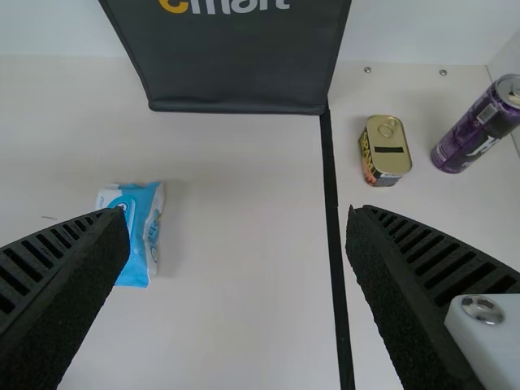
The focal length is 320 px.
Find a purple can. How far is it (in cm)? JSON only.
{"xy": [491, 118], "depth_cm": 38.0}
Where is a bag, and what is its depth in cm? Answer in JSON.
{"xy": [206, 56], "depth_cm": 44.7}
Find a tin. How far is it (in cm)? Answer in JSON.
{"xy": [385, 153], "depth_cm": 46.1}
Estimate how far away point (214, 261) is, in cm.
43.9
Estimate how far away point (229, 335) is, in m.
0.399
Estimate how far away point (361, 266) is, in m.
0.102
